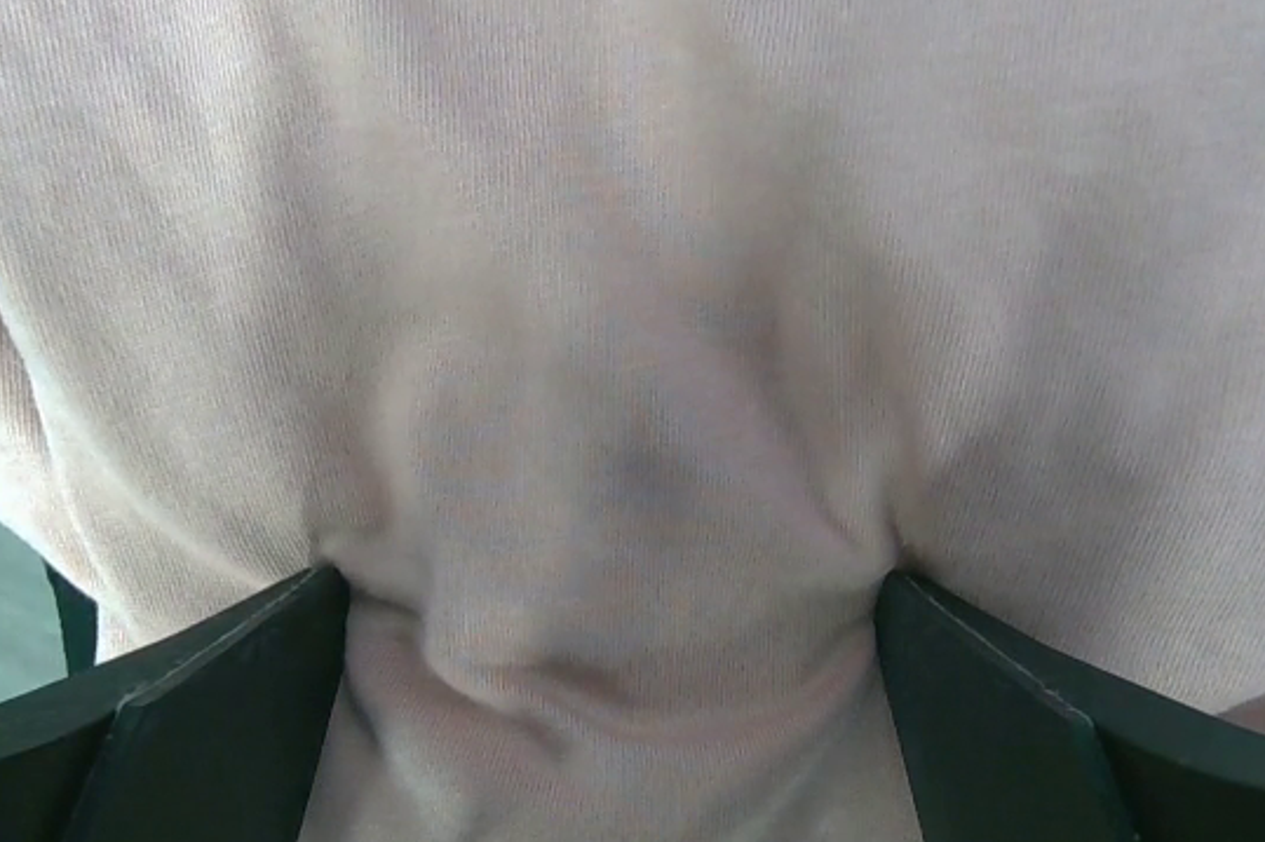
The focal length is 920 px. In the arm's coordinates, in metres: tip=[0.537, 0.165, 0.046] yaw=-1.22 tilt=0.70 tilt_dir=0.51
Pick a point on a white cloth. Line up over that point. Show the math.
White cloth: at (613, 284)
Spot straight below the gripper: (608, 593)
Error right in the image: about 0.003 m
Error up in the image: about 0.048 m
Image right, in the arm's axes = (cos(yaw), sin(yaw)) = (cos(-1.22), sin(-1.22)) = (0.344, -0.939)
Image up, in the arm's axes = (-sin(yaw), cos(yaw)) = (0.939, 0.344)
Move = error right * image right + error up * image up = 0.003 * (0.344, -0.939) + 0.048 * (0.939, 0.344) = (0.046, 0.014) m
New position = tip + move = (0.537, 0.165) + (0.046, 0.014) = (0.583, 0.179) m
Length of the move = sqrt(0.046^2 + 0.014^2) = 0.048 m
Already lined up (within 0.02 m)? 0.048 >= 0.02, so no
